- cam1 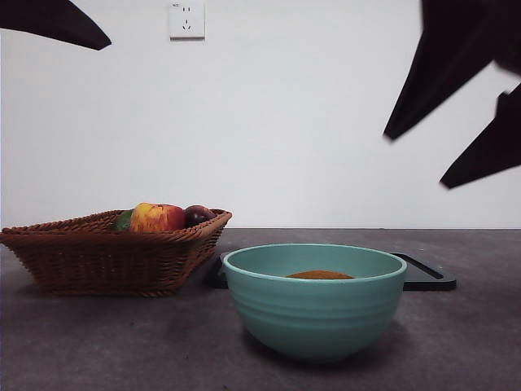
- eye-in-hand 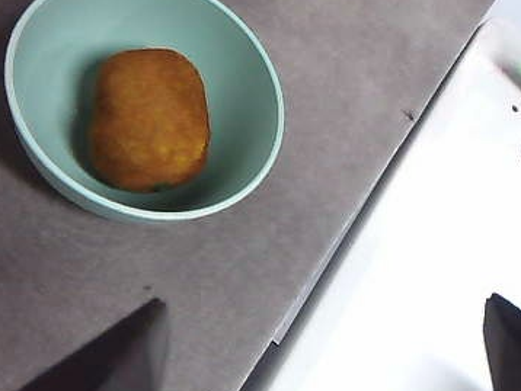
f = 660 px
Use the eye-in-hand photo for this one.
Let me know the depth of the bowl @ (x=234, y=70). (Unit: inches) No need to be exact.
about 13 inches
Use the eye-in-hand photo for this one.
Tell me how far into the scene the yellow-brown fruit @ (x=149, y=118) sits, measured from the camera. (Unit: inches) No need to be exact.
about 11 inches
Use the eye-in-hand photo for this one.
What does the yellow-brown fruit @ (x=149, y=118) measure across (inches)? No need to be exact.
about 2 inches
